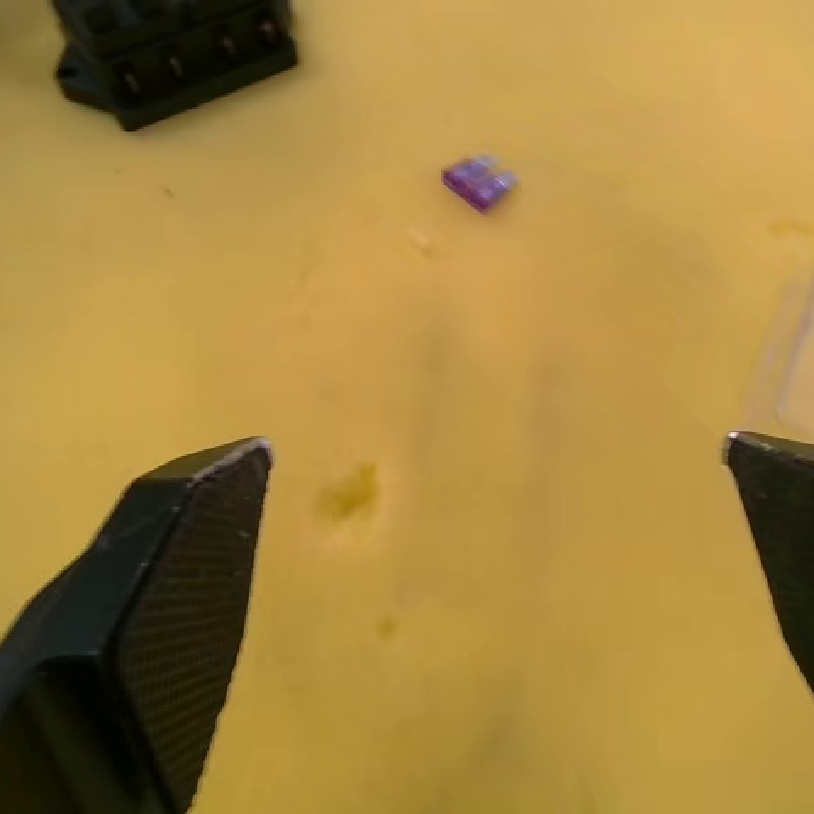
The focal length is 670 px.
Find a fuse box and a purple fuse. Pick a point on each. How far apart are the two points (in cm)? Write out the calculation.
Fuse box: pixel (175, 53), depth: about 20.6 cm
Purple fuse: pixel (477, 182), depth: about 20.9 cm
Gap in the image plane: about 10.3 cm
Depth gap = 20.9 - 20.6 = 0.3 cm
Straight-line distance = sqrt(gap in the image plane^2 + depth gap^2) = sqrt(10.3^2 + 0.3^2) = 10.3 cm
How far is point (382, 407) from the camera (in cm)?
17.5
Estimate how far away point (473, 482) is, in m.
0.168
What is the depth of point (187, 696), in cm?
6.9
